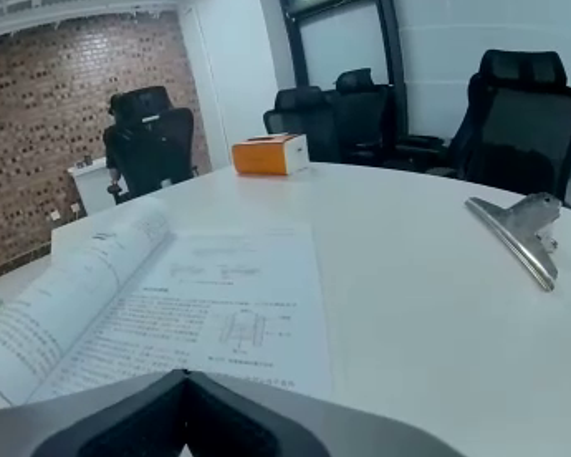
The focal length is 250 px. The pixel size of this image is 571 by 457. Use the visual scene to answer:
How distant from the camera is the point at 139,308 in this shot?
0.170 meters

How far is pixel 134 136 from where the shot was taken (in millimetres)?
989

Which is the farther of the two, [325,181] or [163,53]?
[163,53]

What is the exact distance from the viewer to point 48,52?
146.5cm

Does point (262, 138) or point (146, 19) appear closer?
point (262, 138)

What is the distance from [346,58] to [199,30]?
5.542ft

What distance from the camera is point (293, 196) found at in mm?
405

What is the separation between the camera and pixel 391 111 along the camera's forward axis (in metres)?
1.946

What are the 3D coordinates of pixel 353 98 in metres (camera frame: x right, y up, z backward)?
(0.576, 1.003, -1.962)

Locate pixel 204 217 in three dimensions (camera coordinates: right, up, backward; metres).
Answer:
(-0.115, 0.017, -0.348)

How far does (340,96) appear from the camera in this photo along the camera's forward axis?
2.026m

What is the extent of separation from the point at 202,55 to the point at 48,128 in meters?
1.928

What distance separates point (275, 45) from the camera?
6.764 feet

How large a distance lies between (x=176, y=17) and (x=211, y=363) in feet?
12.392

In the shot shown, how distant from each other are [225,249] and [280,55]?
8.058ft

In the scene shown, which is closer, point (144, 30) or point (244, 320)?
point (244, 320)

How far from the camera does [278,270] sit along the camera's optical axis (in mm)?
220

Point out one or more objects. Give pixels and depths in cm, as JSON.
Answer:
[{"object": "book", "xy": [154, 298], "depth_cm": 18.2}]
